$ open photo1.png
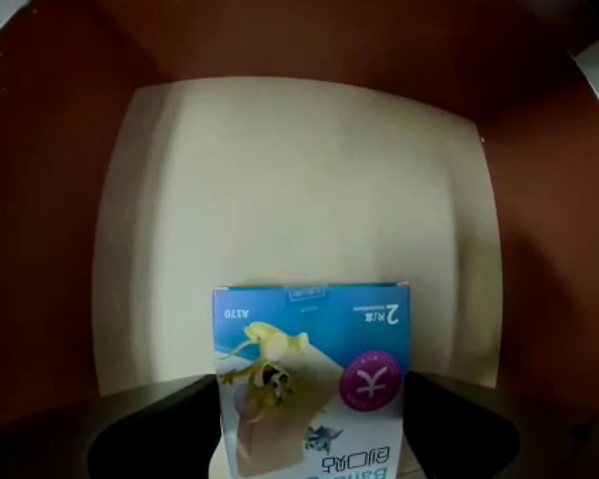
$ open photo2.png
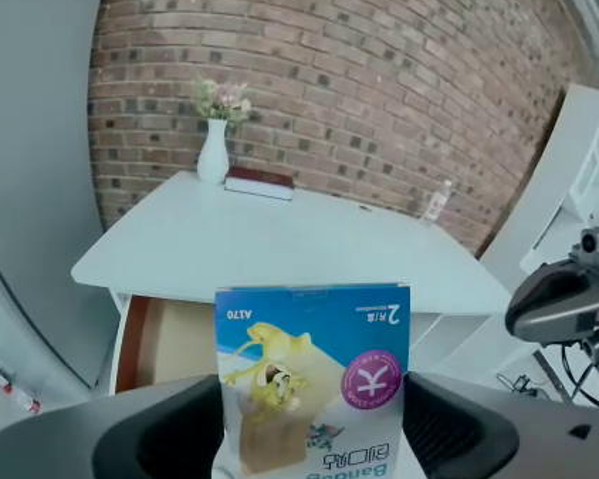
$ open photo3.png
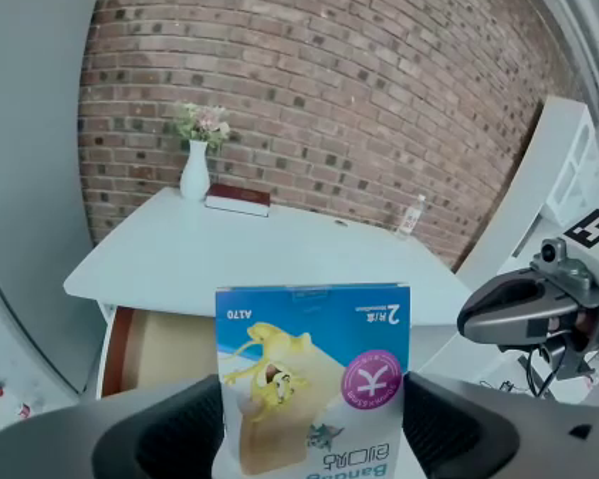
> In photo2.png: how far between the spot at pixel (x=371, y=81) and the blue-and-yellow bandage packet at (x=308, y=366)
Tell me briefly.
Roughly 97.4 cm in a straight line.
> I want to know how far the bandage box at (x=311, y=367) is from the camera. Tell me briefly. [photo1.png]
Somewhere near 7.4 cm.
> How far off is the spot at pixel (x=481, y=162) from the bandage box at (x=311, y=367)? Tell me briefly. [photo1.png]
Approximately 20.1 cm.
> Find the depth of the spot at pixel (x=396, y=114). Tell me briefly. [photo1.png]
I'd say 14.4 cm.
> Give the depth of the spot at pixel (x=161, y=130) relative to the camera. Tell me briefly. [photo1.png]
Maybe 12.5 cm.
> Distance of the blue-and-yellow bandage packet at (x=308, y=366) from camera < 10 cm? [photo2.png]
Yes
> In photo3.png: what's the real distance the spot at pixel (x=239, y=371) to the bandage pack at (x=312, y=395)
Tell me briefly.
Estimated: 3.0 cm.
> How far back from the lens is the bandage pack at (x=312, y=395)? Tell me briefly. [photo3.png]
Maybe 6.8 cm.
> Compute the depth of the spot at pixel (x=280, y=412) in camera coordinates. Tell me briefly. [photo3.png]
About 6.6 cm.
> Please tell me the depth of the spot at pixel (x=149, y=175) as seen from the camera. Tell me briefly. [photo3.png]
The spot at pixel (x=149, y=175) sits about 81.6 cm away.
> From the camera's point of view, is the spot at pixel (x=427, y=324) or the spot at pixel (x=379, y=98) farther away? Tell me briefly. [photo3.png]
The spot at pixel (x=379, y=98) is deeper.
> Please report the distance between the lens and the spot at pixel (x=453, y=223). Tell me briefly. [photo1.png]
The depth is 12.8 cm.
